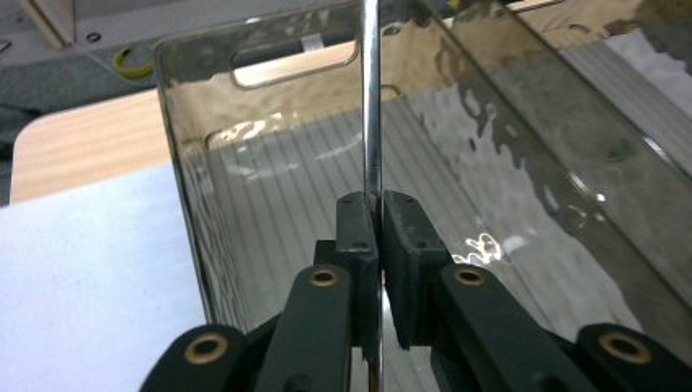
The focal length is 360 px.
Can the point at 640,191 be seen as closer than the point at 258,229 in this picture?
Yes

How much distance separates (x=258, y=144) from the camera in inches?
9.62

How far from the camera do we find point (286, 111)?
0.26m

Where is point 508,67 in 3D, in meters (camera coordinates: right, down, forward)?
(0.102, -0.081, 0.221)

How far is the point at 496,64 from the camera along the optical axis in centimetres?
23.0

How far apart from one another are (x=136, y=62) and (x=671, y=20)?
1.48 m

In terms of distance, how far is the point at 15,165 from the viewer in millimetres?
256

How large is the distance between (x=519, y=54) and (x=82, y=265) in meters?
0.28

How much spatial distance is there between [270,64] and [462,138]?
14.1cm

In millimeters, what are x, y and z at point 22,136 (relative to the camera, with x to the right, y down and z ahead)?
(-248, -46, 270)

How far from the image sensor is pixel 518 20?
0.20 metres

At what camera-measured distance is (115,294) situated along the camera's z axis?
0.19m

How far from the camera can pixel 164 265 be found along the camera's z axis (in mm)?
200

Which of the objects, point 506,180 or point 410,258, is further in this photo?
point 506,180

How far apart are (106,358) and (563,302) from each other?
0.751 ft

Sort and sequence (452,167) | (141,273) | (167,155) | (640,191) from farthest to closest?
(167,155)
(452,167)
(141,273)
(640,191)

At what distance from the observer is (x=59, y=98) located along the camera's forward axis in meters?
1.19
